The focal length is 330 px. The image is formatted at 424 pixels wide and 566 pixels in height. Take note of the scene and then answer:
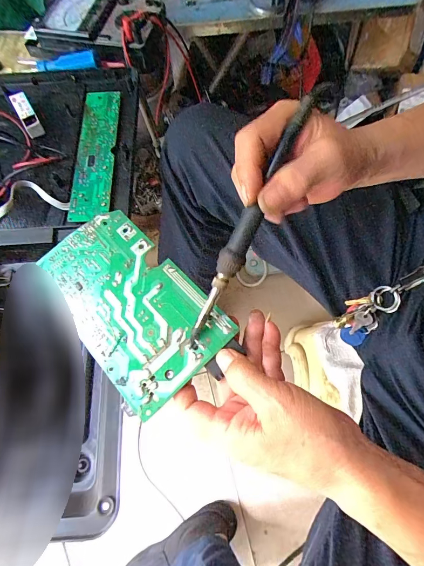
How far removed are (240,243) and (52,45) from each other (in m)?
0.47

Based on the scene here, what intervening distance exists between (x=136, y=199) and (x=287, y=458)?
0.76m

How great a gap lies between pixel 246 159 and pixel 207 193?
0.19 meters

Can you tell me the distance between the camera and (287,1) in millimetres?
540

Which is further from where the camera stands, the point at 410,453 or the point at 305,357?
the point at 305,357

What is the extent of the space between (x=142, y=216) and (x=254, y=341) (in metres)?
0.67

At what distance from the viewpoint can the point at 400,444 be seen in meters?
0.35

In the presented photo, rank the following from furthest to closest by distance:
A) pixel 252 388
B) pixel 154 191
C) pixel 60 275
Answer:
pixel 154 191 → pixel 60 275 → pixel 252 388

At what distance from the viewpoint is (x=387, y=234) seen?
1.303ft

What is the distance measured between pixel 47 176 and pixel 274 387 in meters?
0.35

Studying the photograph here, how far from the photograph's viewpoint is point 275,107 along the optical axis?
0.24 metres

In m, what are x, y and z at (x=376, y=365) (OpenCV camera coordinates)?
(0.199, 0.100, 0.393)

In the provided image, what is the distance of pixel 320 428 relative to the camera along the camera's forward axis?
21.2 centimetres

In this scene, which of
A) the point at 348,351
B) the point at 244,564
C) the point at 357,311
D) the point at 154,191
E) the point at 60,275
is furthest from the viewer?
the point at 154,191

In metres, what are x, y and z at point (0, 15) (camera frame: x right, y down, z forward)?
(-0.374, -0.474, 0.577)

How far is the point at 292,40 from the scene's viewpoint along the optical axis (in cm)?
58.5

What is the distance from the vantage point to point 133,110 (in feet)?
1.69

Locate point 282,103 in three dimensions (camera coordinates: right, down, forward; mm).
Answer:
(53, -135, 246)

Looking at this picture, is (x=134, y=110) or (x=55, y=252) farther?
(x=134, y=110)

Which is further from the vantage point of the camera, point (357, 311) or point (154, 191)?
point (154, 191)

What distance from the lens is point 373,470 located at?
210mm

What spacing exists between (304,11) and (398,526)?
720mm

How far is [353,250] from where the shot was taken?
0.41m
